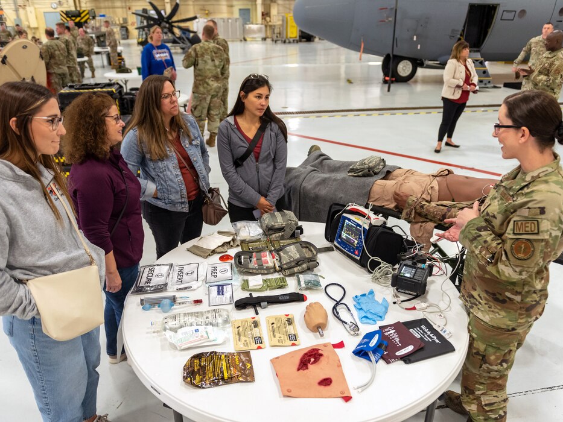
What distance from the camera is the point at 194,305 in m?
2.00

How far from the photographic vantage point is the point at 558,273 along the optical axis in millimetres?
3575

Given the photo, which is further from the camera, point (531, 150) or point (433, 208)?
point (433, 208)

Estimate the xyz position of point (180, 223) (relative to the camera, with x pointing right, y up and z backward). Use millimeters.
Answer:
(-714, -92, -2885)

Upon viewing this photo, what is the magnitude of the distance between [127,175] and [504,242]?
1816 millimetres

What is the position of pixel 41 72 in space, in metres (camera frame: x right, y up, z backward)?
(-3.53, 2.05, -6.00)

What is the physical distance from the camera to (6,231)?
1.36 meters

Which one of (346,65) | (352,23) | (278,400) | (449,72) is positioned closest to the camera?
(278,400)

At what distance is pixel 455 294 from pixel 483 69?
10.6 metres

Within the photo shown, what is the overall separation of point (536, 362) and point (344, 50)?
881 inches

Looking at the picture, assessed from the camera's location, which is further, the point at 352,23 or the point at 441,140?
the point at 352,23

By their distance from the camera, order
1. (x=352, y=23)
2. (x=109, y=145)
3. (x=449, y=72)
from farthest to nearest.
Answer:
(x=352, y=23)
(x=449, y=72)
(x=109, y=145)

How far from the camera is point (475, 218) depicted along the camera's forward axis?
1.78 metres

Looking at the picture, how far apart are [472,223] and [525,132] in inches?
16.6

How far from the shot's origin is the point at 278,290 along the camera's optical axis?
2115 mm

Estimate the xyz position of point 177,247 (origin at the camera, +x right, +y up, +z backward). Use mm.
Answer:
(-665, -234, -2609)

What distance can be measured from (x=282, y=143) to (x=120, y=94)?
11.3ft

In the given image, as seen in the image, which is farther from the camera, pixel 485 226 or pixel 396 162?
pixel 396 162

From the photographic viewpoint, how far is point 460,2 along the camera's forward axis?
984 cm

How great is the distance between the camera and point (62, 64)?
9.33m

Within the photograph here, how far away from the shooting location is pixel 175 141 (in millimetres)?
2746

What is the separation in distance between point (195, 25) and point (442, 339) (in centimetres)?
2628

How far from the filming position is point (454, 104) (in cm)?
607
